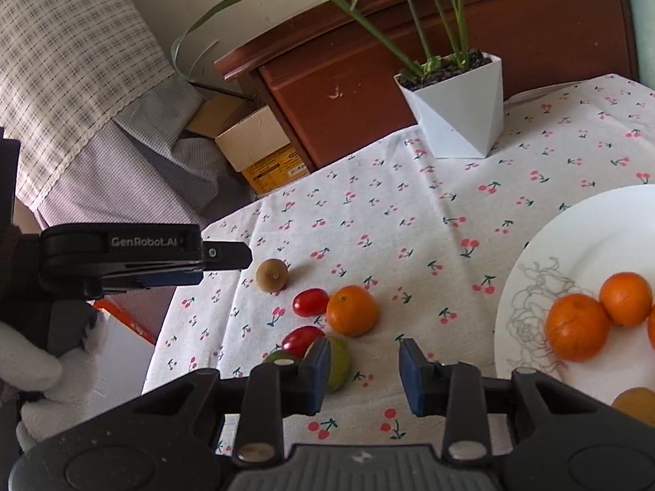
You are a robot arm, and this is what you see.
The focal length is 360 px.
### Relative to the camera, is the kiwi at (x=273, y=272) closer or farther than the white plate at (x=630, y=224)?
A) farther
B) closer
A

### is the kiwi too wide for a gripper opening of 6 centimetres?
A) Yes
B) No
B

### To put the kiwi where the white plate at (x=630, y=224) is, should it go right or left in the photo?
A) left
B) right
B

